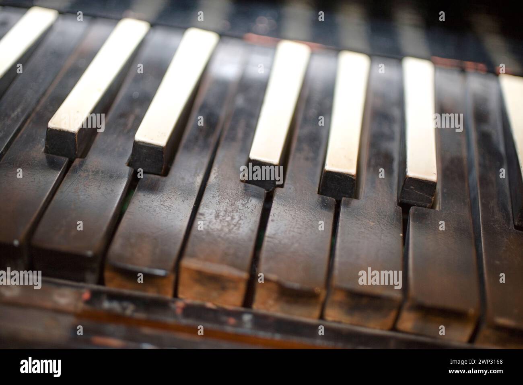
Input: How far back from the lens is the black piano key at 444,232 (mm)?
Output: about 326 millimetres
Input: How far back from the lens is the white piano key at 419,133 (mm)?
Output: about 359 millimetres
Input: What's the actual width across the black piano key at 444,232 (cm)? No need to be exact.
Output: about 3 centimetres
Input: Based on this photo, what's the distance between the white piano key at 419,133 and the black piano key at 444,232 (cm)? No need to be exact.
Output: about 5 centimetres
